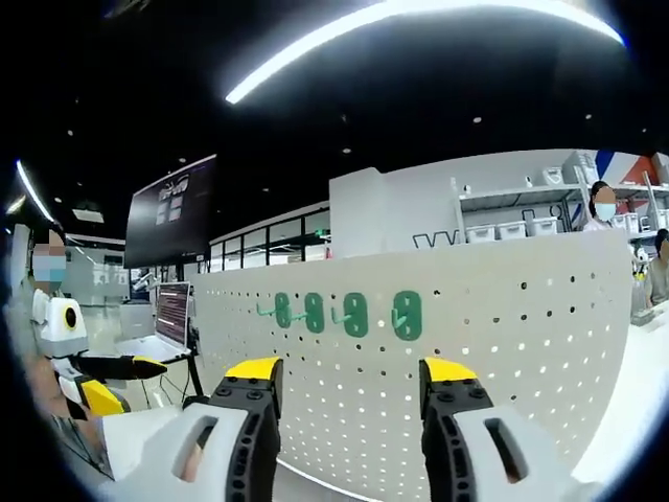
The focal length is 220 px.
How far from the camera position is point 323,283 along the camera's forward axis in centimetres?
23.1

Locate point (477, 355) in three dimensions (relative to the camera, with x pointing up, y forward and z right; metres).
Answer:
(-0.082, 0.151, 0.110)

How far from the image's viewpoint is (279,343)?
0.862 ft

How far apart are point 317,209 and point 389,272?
3.793 metres

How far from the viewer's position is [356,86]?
5.281 ft

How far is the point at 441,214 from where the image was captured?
248.5 centimetres

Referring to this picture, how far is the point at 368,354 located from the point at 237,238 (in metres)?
5.681

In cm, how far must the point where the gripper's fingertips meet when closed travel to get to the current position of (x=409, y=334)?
7.2

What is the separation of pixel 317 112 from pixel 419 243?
1.912 metres

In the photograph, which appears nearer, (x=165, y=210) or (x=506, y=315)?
(x=506, y=315)

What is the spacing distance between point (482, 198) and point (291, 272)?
2170 millimetres

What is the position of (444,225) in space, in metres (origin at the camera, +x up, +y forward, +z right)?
(0.388, 2.459, 1.169)

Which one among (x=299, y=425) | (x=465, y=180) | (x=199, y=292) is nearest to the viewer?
(x=299, y=425)

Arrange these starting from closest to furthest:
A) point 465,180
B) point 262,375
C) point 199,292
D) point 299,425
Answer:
point 262,375 → point 299,425 → point 199,292 → point 465,180

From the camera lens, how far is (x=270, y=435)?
5.5cm

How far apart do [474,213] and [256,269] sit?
2.571 m

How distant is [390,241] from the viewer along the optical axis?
2766 mm

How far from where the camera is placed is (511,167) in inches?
79.62

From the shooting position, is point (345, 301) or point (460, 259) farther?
point (345, 301)

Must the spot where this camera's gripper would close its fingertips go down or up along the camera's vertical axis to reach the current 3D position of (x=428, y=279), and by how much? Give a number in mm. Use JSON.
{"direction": "up", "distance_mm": 37}

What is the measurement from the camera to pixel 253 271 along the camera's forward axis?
0.964ft

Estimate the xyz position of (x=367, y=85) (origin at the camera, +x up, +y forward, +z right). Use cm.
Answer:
(160.2, 159.3, 18.8)

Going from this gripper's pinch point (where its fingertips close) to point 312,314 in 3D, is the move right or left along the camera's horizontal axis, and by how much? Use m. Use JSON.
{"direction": "left", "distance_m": 0.050}

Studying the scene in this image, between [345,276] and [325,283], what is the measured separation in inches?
0.99

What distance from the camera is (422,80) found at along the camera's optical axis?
1.453 m

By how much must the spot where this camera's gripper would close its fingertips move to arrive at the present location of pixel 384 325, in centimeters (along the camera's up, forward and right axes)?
(-0.7, 6.8, 2.3)

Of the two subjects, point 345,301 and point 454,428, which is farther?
point 345,301
